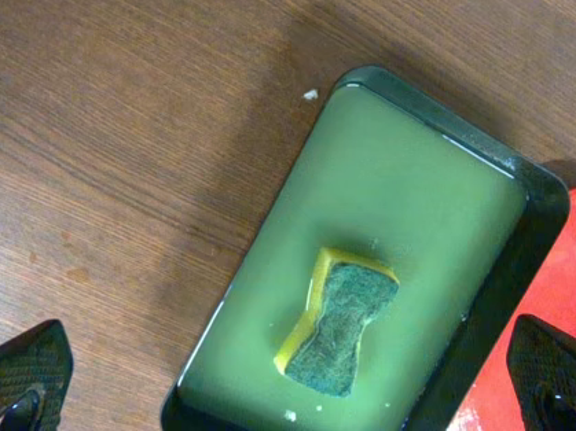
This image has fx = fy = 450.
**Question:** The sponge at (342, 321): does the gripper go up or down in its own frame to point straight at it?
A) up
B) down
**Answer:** B

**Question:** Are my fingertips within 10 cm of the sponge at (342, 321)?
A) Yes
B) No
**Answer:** B

